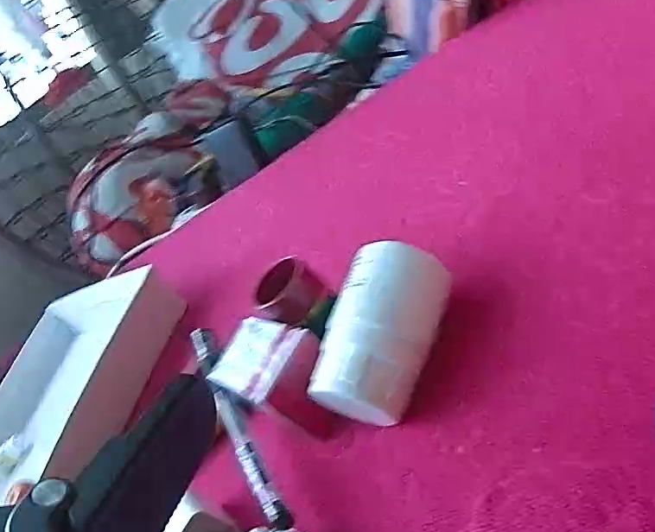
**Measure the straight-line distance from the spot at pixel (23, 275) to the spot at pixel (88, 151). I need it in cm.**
24.8 cm

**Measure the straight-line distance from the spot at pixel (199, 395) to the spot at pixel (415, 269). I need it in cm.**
9.8 cm

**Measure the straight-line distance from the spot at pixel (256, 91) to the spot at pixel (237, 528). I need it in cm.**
72.9 cm

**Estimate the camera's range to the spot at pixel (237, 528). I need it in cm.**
19.1 cm

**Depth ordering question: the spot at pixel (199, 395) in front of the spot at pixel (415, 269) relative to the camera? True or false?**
True

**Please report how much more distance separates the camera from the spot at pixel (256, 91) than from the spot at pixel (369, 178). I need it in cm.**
48.8 cm

